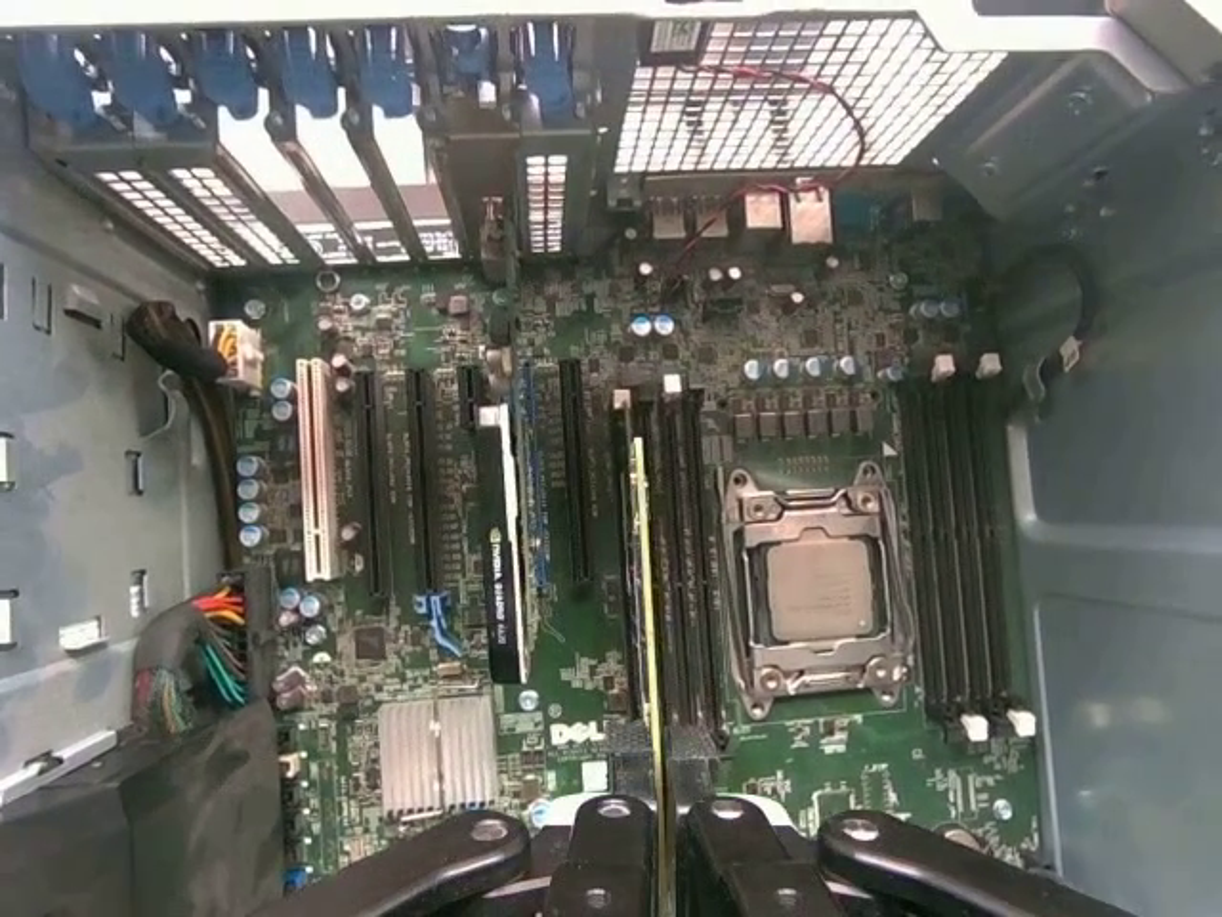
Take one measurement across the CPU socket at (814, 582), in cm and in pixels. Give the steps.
Physical size: about 8.4 cm
Edges: (806, 489), (825, 693)
Size in pixels = sqrt((825 - 806)^2 + (693 - 489)^2) = 205 px
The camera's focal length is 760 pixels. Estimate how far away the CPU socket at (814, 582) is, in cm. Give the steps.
Distance from the camera = focal length * physical size / size in pixels = 760 * 8.4 / 205 = 31.1 cm
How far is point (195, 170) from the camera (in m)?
0.21
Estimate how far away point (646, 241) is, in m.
0.32
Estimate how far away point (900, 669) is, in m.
0.32
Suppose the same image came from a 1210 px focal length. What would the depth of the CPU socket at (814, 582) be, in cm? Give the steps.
Distance from the camera = focal length * physical size / size in pixels = 1210 * 8.4 / 205 = 49.6 cm
